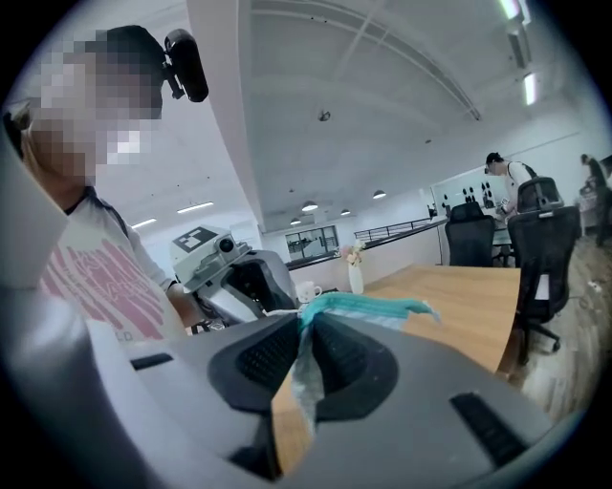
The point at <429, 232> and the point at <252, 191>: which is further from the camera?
point at <252, 191>
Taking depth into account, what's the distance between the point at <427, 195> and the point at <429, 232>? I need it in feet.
17
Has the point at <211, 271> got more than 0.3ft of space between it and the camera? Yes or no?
yes
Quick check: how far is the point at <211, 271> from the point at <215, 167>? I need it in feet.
14
